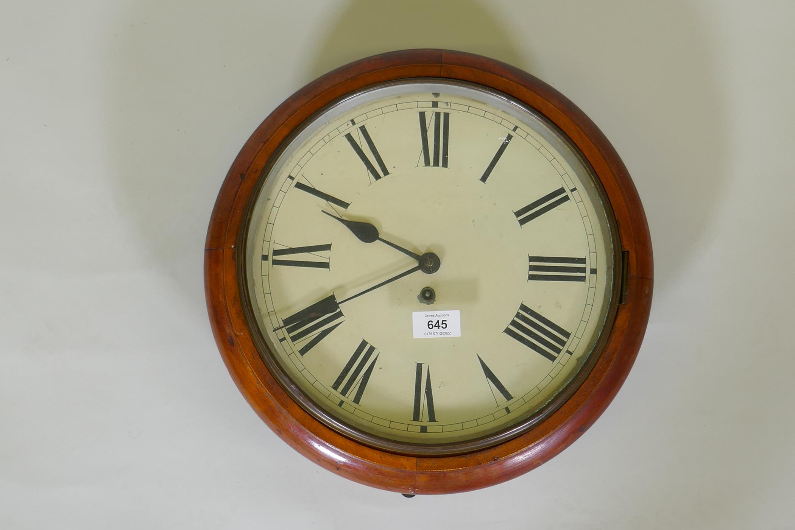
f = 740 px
Input: please estimate depth for the white auction label
Report lengths in cm. Leave out the unit.
Output: 63.1
Input: Say the depth of the black roman numeral at <423, 396>. Report lengths in cm. Leave out the unit.
Output: 62.5
Input: From where this photo was taken, how far away is the cream painted clock dial at <431, 266>, in cm? Leave out the unit.
Output: 62.9
Input: From where this photo was taken, how far away is the surface at <446, 384>, in cm? Leave out the unit.
Output: 62.7
Input: What's the camera's distance to the surface at <425, 212>, in cm? Leave out the unit.
Output: 64.3
Input: Which of these two is further from the camera: the round wooden clock case at <433, 462>, the surface at <672, 216>?
Output: surface at <672, 216>
